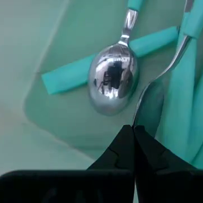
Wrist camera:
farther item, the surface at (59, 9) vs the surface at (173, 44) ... surface at (59, 9)
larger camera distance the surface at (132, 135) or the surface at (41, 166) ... surface at (41, 166)
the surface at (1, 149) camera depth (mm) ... 187
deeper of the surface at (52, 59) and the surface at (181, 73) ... surface at (52, 59)
